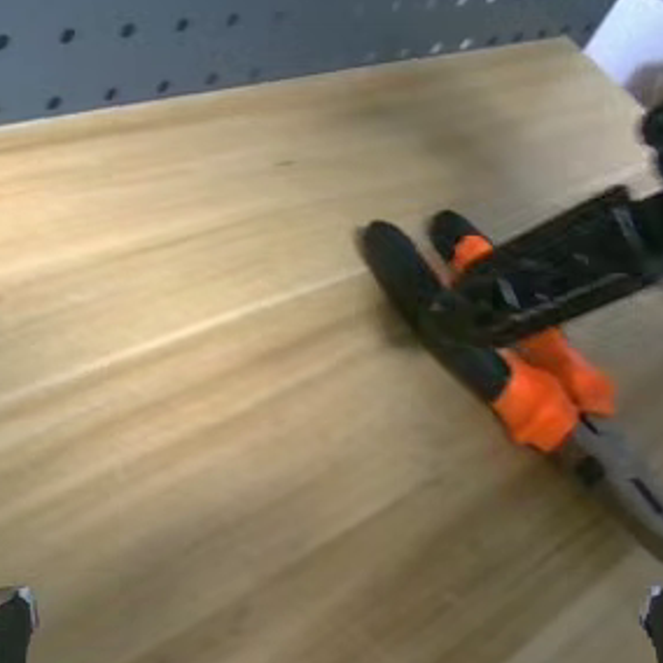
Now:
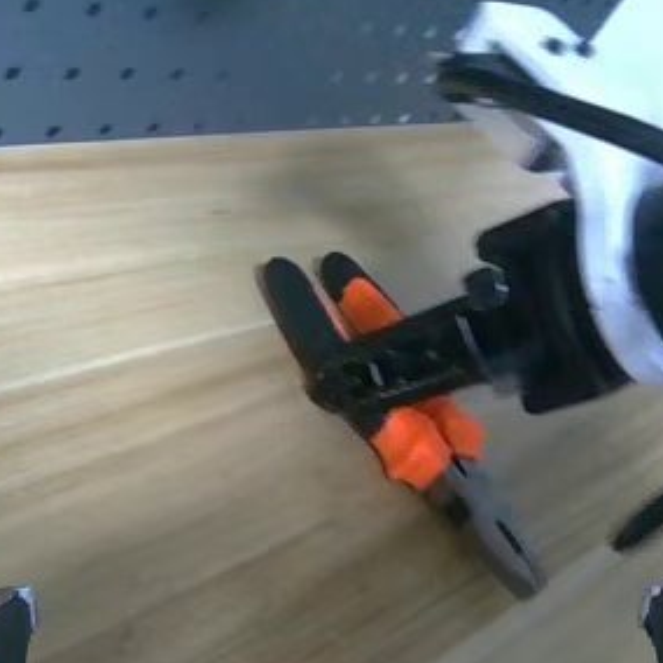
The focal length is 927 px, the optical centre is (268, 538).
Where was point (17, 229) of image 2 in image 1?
[88, 200]
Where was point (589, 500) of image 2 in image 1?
out of view
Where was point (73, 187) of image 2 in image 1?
[139, 150]
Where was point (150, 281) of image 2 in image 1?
[227, 241]
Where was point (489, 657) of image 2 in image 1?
[614, 606]
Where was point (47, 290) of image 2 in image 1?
[125, 260]
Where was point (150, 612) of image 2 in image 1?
[263, 587]
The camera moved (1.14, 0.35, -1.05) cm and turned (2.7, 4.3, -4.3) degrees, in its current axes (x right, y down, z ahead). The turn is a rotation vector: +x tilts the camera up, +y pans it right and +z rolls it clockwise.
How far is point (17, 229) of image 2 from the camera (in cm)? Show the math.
In image 1: (88, 200)
Lens distortion: small
Corrected for the turn = (88, 200) rotated by (-2.7, -4.3, 4.3) degrees = (43, 229)
Parallax in x = 43 - 17 = 26 px
Pixels from centre = 43 - 268 = -225 px
Depth = (focal length * move right - pixels from centre * move ahead) / parallax = (927 * 1.14 - (-225) * (-1.05)) / 26 = (1056.78 - 236.25) / 26 = 820.53 / 26 = 31.6 cm
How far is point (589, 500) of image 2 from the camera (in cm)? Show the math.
In image 1: out of view, so can't triangulate
Estimated depth: about 38.1 cm
